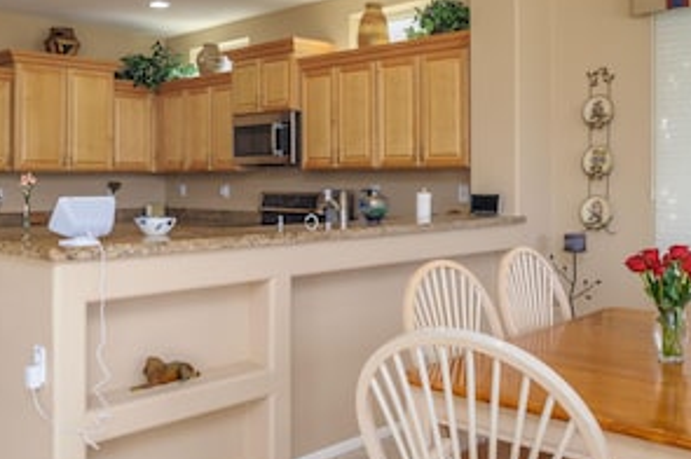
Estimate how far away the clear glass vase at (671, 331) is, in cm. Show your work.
Opposite edges: (670, 307), (668, 362)
Physical size ≈ 16.2 cm
Apparent size = √((670 - 668)² + (362 - 307)²) = 55 px
Focal length ≈ 760 px
Distance = focal length · physical size / apparent size = 760 · 16.2 / 55 = 223.9 cm
